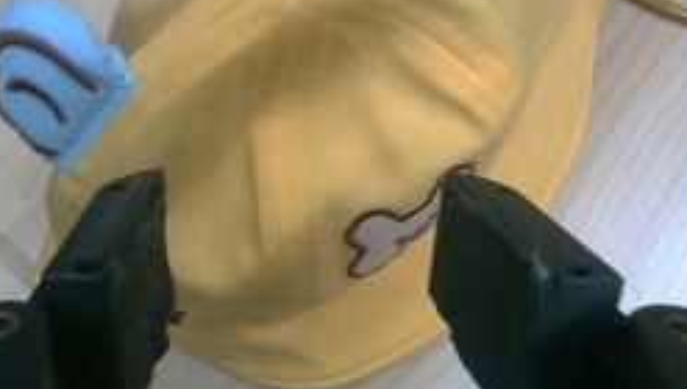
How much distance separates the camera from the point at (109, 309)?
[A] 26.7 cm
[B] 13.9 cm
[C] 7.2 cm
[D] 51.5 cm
C
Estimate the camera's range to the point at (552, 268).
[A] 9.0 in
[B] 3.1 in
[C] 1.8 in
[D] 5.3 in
B
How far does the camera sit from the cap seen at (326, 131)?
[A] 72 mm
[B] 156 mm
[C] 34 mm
B
